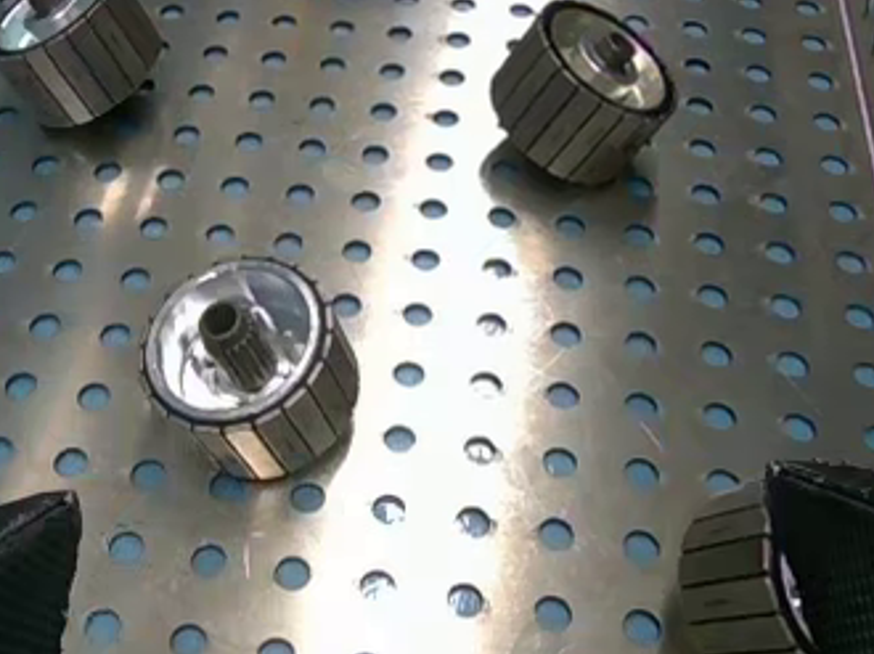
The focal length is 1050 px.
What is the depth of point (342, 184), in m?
0.25
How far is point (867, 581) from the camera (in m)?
0.09
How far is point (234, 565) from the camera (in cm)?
19.0
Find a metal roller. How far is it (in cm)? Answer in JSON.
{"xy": [247, 361], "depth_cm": 18.6}
